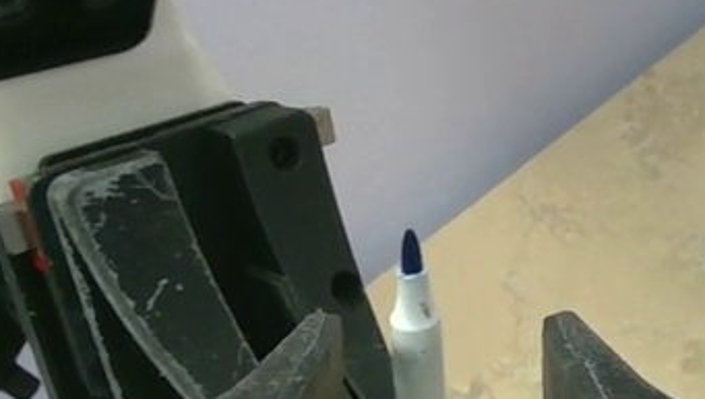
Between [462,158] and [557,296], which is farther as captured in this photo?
[462,158]

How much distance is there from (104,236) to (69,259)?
1.4 centimetres

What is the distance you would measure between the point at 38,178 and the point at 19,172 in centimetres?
1.3

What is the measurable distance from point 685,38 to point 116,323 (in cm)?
72.9

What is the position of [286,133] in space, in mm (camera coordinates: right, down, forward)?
(-14, -14, 197)

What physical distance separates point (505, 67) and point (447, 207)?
13.9 centimetres

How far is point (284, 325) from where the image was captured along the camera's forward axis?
192mm

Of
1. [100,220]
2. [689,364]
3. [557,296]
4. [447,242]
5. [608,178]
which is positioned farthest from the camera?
[447,242]

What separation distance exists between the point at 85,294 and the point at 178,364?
0.026m

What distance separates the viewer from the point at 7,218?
186 mm

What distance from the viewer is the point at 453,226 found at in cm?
77.4

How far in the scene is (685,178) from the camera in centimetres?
64.7

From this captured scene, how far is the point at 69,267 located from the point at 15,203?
0.68 inches

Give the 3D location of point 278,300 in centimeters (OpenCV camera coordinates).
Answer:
(-1.5, 2.2, 19.2)

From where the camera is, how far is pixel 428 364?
0.137 m

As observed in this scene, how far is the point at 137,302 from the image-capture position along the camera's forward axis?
176 millimetres

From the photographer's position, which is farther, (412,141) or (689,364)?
(412,141)

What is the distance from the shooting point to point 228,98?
21.3 cm

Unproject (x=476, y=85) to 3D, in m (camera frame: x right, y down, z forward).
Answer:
(0.109, -0.098, 0.773)

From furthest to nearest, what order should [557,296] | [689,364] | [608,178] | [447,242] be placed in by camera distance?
1. [447,242]
2. [608,178]
3. [557,296]
4. [689,364]

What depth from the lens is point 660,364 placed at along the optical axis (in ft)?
1.812

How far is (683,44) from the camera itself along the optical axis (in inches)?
29.80

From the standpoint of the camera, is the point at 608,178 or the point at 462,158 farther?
the point at 462,158
